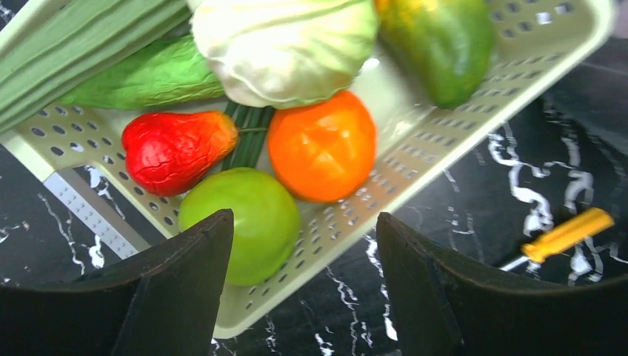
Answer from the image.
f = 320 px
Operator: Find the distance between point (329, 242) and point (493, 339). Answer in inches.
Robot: ~5.6 inches
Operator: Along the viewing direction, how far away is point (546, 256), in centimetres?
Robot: ~28.0 centimetres
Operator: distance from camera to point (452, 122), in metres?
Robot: ~0.208 metres
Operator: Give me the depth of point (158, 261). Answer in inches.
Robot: ~3.4 inches
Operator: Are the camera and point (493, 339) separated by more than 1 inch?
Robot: yes
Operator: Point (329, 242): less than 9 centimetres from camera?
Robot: no
